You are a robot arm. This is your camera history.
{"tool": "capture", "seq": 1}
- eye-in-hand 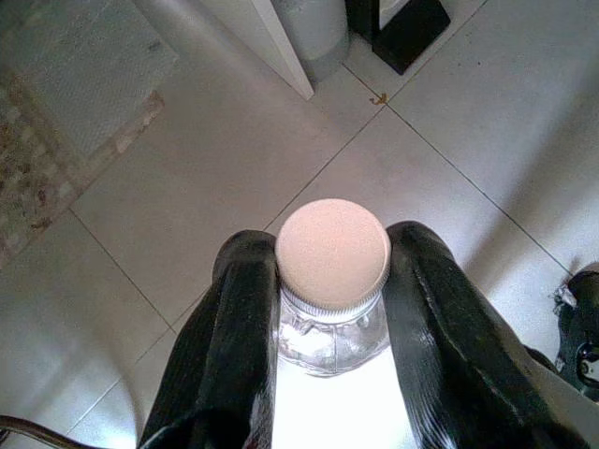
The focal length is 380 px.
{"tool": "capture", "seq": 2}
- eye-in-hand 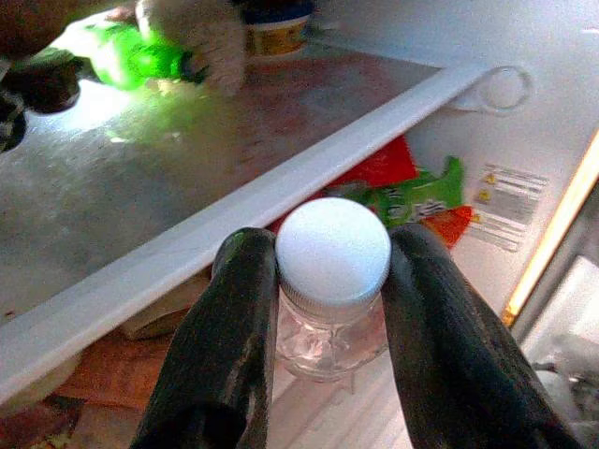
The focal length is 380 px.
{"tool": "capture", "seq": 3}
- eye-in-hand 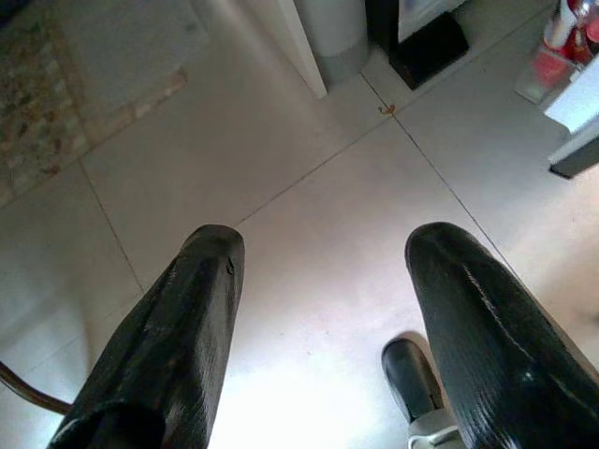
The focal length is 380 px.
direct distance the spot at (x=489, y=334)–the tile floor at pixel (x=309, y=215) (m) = 0.609
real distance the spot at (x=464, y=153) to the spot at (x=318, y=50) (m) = 0.288
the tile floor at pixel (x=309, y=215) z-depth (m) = 0.671
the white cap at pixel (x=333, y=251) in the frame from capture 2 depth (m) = 0.091
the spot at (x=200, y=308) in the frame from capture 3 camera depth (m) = 0.066
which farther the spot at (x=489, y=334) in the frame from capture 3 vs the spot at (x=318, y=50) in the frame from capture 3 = spot at (x=318, y=50) in the frame from capture 3
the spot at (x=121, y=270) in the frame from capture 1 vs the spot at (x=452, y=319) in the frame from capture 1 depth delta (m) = 0.723
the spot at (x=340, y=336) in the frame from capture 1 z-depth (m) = 0.100
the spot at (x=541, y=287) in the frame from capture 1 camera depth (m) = 0.602
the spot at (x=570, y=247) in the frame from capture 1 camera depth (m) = 0.595
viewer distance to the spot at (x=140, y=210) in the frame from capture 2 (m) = 0.226
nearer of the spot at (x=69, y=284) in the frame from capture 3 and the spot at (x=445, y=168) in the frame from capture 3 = spot at (x=445, y=168) in the frame from capture 3
